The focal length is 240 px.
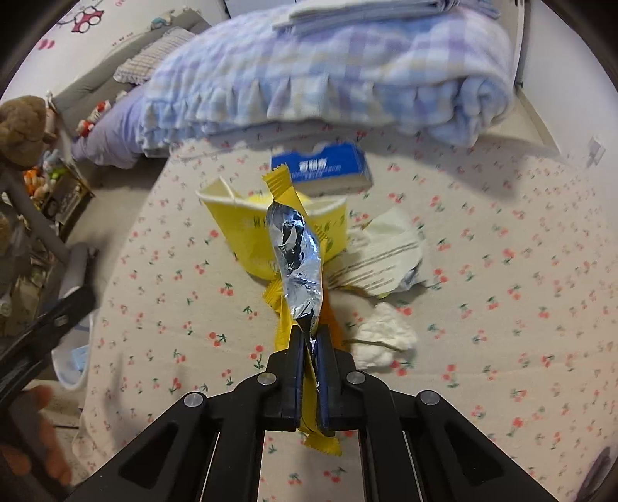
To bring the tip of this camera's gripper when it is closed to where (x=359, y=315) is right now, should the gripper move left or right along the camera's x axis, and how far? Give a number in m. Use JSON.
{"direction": "right", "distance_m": 0.036}

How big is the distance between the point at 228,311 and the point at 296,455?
134mm

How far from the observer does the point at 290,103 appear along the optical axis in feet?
0.705

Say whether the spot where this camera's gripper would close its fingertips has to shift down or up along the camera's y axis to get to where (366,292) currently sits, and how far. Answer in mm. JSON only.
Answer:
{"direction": "up", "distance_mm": 21}

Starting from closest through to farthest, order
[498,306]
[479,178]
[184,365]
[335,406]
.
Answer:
[335,406] → [498,306] → [184,365] → [479,178]

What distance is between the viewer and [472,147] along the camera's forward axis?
23.1 centimetres

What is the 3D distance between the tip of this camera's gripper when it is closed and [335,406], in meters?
0.065

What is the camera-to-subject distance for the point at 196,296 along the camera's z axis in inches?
8.30

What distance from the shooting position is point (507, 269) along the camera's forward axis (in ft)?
0.543

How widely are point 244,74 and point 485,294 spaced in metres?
0.361

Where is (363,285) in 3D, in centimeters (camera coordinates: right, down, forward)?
(3.9, 1.0, 17.3)

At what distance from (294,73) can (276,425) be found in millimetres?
299

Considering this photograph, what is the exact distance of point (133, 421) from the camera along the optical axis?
16.3 centimetres

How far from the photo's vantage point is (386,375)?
6.14 inches

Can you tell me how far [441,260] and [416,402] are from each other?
153 millimetres

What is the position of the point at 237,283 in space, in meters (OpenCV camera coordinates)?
(-0.067, 0.011, 0.209)

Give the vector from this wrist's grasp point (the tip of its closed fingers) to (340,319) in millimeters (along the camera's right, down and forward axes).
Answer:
(22, 0, 51)

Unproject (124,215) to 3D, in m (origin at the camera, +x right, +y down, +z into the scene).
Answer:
(-0.848, -0.257, 0.820)

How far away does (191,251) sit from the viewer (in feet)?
0.771

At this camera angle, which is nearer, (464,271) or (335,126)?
(464,271)

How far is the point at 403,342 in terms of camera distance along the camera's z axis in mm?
147

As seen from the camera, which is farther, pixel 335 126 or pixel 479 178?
pixel 335 126

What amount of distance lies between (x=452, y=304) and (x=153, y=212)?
37.6 centimetres

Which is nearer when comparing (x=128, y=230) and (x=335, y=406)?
(x=335, y=406)

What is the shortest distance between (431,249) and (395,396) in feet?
0.508

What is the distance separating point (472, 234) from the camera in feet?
0.612

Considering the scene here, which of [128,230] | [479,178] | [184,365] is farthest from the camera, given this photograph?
[128,230]
